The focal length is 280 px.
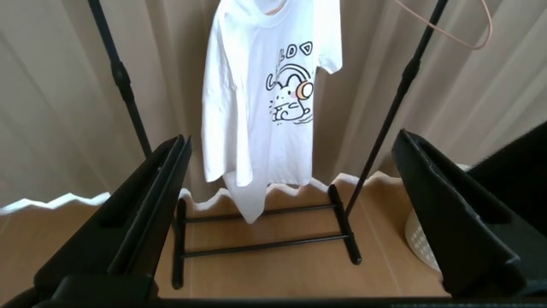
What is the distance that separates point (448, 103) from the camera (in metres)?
1.142

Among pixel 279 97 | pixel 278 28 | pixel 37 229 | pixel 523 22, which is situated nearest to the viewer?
pixel 278 28

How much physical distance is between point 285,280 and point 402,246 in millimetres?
562

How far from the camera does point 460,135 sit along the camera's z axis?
133.9cm

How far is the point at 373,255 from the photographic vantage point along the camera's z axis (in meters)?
1.245

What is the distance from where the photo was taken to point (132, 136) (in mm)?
1049

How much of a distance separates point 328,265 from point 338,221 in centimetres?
22.4

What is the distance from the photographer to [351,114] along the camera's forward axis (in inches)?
43.53

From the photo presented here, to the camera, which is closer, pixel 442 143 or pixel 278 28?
pixel 278 28

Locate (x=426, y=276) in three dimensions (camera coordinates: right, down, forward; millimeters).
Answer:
(668, 529, 1190)

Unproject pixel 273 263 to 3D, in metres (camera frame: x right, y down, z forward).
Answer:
(0.018, 0.471, 1.204)

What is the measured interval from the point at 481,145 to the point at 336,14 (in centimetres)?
118.9

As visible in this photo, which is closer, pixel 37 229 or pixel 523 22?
pixel 523 22

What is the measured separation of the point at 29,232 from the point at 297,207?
1219 mm

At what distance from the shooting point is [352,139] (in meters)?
1.314

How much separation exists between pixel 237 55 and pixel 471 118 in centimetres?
122.7

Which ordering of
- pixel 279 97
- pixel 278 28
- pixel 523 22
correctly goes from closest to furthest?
1. pixel 278 28
2. pixel 279 97
3. pixel 523 22

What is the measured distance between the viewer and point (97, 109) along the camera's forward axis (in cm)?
93.9

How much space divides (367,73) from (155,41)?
690 millimetres

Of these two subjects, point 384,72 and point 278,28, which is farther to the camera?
point 384,72

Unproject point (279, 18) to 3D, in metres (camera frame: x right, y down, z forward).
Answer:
(0.021, -0.274, 0.572)

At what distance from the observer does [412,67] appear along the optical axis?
2.386 ft

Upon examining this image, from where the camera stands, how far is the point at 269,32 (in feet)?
1.844
